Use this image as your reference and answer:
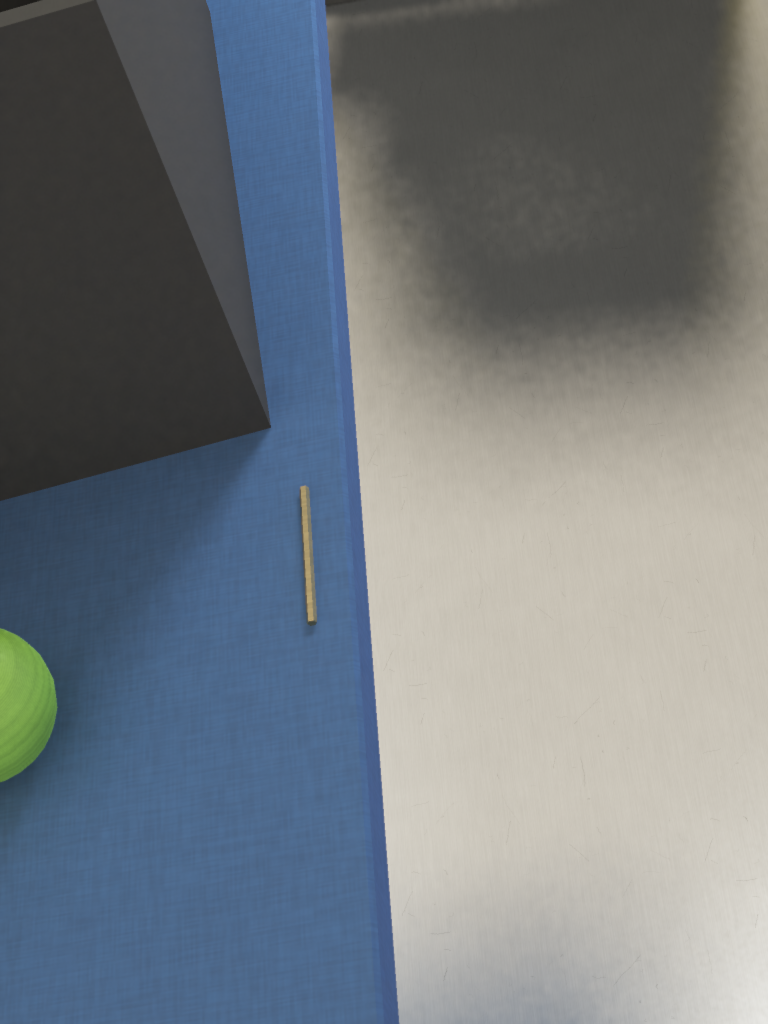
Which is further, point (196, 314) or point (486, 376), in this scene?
point (486, 376)

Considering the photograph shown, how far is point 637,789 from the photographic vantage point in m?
1.78

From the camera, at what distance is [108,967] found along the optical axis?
72.6cm

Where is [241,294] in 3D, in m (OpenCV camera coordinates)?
(-0.061, -0.093, 0.893)

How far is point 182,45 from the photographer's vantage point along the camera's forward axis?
91.9cm

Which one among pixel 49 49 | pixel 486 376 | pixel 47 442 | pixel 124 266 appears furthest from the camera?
pixel 486 376

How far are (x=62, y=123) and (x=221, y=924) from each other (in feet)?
0.94

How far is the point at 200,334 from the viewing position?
0.83m

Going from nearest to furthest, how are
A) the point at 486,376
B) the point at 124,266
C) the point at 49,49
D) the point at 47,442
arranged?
the point at 49,49 → the point at 124,266 → the point at 47,442 → the point at 486,376

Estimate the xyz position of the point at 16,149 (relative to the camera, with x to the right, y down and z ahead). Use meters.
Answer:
(-0.132, -0.130, 0.752)

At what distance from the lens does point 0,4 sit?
3.421 feet

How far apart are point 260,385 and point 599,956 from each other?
0.94 m

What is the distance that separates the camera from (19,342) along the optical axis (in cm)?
82.0

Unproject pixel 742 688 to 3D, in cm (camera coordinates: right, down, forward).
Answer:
(31.2, 15.3, 182.5)

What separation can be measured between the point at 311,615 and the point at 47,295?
15.9 cm

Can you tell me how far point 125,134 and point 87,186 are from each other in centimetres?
2.7

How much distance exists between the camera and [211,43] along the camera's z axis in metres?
1.04

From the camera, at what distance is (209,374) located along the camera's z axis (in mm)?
847

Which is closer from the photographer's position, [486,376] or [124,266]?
[124,266]

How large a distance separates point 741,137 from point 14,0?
4.484 ft

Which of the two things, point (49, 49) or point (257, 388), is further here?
point (257, 388)

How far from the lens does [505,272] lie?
2226 millimetres

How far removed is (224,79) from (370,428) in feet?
3.62
